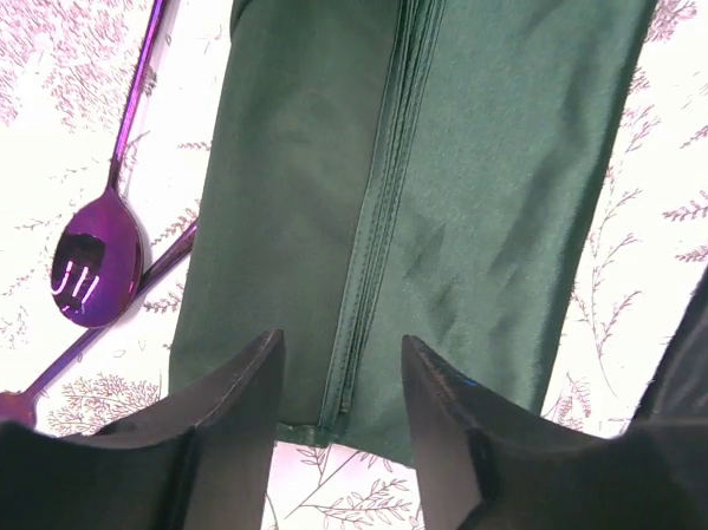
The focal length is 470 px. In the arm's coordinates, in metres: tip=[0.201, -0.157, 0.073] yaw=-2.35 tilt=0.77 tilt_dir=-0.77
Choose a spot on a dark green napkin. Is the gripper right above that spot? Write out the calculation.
Dark green napkin: pixel (408, 159)
Spot straight below the gripper: (343, 315)
Gap right in the picture ≈ 0.027 m
Gap up in the picture ≈ 0.066 m
Picture right, in the arm's axes = (cos(yaw), sin(yaw)) = (cos(-2.35), sin(-2.35)) = (-0.703, -0.711)
Picture up, in the arm's axes = (-sin(yaw), cos(yaw)) = (0.711, -0.703)
Move = gap right × picture right + gap up × picture up = 0.027 × (-0.703, -0.711) + 0.066 × (0.711, -0.703) = (0.028, -0.066) m
Goal = tip + move = (0.201, -0.157) + (0.028, -0.066) = (0.229, -0.223) m
Distance to move = √(0.028² + (-0.066)²) = 0.072 m
Lined up (within 0.02 m)? 0.072 ≥ 0.02, so no
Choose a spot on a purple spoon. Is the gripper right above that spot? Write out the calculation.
Purple spoon: pixel (96, 274)
Spot straight below the gripper: (343, 315)
Gap right in the picture ≈ -0.101 m
Gap up in the picture ≈ 0.018 m
Picture right, in the arm's axes = (cos(yaw), sin(yaw)) = (cos(-2.35), sin(-2.35)) = (-0.703, -0.711)
Picture up, in the arm's axes = (-sin(yaw), cos(yaw)) = (0.711, -0.703)
Move = gap right × picture right + gap up × picture up = -0.101 × (-0.703, -0.711) + 0.018 × (0.711, -0.703) = (0.084, 0.059) m
Goal = tip + move = (0.201, -0.157) + (0.084, 0.059) = (0.285, -0.098) m
Distance to move = √(0.084² + 0.059²) = 0.103 m
Lined up (within 0.02 m)? 0.103 ≥ 0.02, so no
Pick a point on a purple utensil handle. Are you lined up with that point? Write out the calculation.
Purple utensil handle: pixel (180, 248)
Spot straight below the gripper: (343, 315)
Gap right in the picture ≈ -0.071 m
Gap up in the picture ≈ 0.029 m
Picture right, in the arm's axes = (cos(yaw), sin(yaw)) = (cos(-2.35), sin(-2.35)) = (-0.703, -0.711)
Picture up, in the arm's axes = (-sin(yaw), cos(yaw)) = (0.711, -0.703)
Move = gap right × picture right + gap up × picture up = -0.071 × (-0.703, -0.711) + 0.029 × (0.711, -0.703) = (0.071, 0.030) m
Goal = tip + move = (0.201, -0.157) + (0.071, 0.030) = (0.272, -0.127) m
Distance to move = √(0.071² + 0.030²) = 0.077 m
Lined up (within 0.02 m)? 0.077 ≥ 0.02, so no
